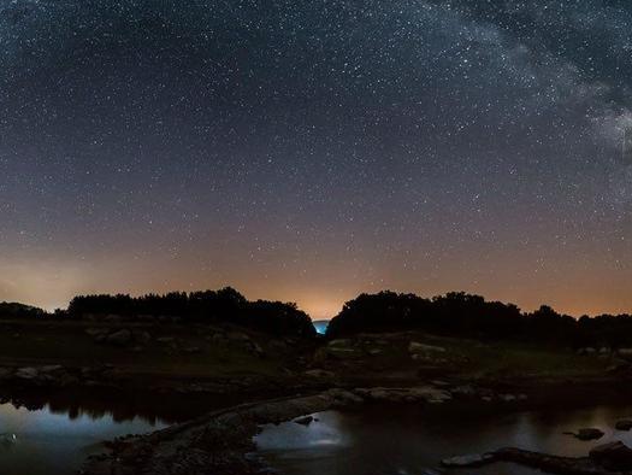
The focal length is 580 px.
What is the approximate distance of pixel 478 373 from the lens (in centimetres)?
7825

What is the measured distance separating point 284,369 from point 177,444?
153 ft

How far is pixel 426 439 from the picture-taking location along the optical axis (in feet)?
127

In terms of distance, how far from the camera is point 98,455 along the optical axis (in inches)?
1226

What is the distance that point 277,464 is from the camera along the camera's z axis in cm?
3101

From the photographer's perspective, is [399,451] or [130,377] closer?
[399,451]

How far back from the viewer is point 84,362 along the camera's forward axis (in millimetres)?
72131

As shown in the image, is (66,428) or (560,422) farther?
(560,422)

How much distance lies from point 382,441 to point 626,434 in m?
18.5

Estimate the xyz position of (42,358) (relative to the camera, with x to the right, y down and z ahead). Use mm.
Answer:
(-32501, 14527, 72083)

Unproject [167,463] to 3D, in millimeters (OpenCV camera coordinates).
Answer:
(-6953, 10804, 28427)

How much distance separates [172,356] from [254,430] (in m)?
40.7

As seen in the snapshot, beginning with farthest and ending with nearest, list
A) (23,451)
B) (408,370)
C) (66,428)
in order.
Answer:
(408,370), (66,428), (23,451)

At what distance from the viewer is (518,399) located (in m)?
61.1

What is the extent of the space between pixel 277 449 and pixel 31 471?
42.6ft

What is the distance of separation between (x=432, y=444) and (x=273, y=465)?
1177cm

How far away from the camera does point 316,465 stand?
1220 inches

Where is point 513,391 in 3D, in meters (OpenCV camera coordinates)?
(23.60, 18.19, 67.14)

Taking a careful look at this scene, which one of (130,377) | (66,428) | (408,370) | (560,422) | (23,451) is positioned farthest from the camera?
(408,370)

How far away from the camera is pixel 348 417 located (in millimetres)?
47805

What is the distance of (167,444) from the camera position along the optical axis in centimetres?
3257

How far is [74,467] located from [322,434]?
16622 millimetres

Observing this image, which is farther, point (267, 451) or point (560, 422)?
point (560, 422)
